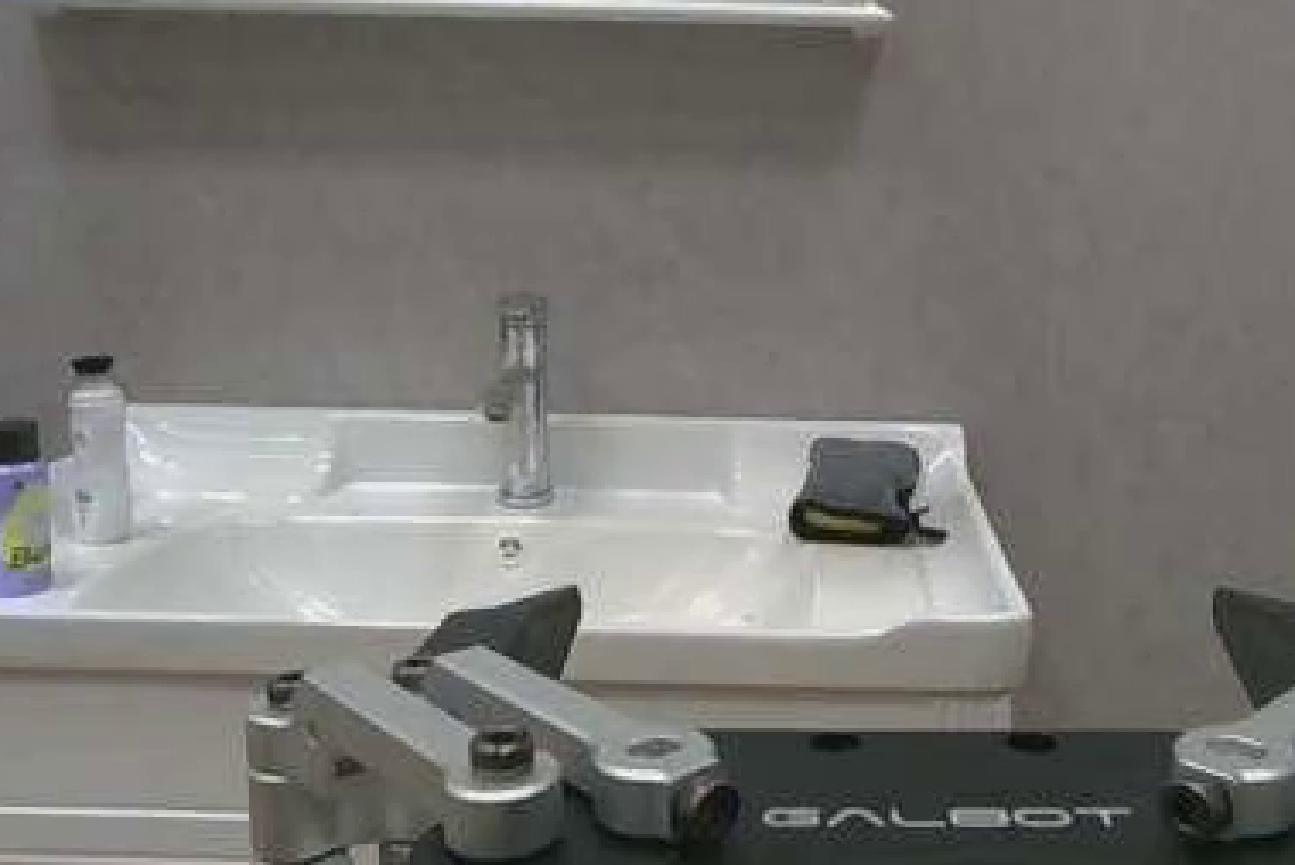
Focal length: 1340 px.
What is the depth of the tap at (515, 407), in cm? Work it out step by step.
Real span ≈ 19.5 cm
Edges: (511, 295), (520, 507)
Span in the image = √((520 - 511)² + (507 - 295)²) = 212 px
Distance from the camera = focal length · real span / span in the image = 1340 · 19.5 / 212 = 123.3 cm
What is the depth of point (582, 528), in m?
1.17
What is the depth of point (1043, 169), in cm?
126.0
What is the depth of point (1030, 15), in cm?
124.1
